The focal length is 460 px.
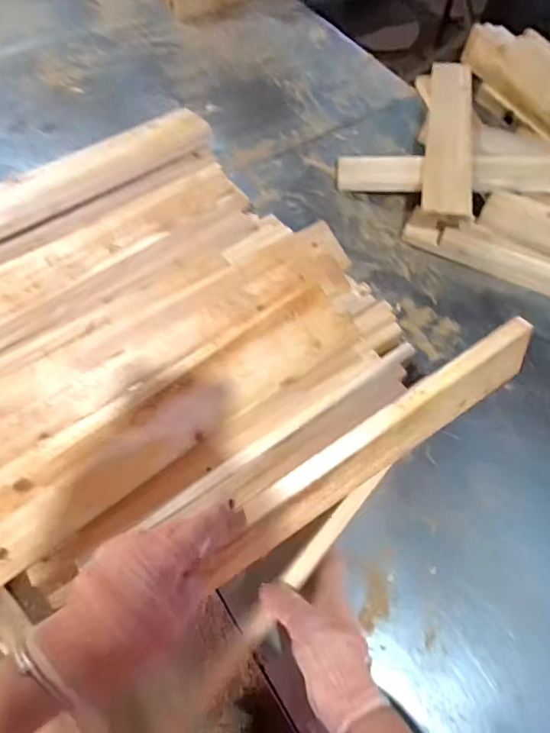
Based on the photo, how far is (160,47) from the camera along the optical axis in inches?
45.83

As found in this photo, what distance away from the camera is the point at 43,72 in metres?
1.086

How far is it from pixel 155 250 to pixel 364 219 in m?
0.412

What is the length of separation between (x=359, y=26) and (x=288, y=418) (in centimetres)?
198.3

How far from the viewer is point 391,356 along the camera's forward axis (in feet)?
2.095

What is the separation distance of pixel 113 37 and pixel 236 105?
0.425 metres

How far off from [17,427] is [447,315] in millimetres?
662

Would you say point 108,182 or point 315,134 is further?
point 315,134

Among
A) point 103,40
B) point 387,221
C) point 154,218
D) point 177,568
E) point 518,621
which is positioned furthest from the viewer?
point 103,40

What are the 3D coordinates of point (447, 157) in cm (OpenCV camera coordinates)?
(32.3, -39.1, 86.2)

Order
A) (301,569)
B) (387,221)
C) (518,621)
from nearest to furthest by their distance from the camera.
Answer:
(301,569) < (518,621) < (387,221)

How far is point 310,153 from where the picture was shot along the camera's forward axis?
97.1 cm

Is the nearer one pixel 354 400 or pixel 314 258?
pixel 354 400

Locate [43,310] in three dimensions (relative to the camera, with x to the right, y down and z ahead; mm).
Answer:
(-311, -76, 620)

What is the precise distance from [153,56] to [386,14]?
1.248 metres

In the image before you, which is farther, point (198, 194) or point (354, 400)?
point (198, 194)

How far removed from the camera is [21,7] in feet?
4.016

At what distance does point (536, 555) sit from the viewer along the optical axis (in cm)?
61.7

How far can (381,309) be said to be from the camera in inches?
26.49

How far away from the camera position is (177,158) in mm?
823

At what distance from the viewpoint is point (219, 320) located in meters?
0.599

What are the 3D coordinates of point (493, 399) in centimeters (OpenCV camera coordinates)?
(33.2, 5.0, 69.7)

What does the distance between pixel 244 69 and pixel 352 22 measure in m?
1.085
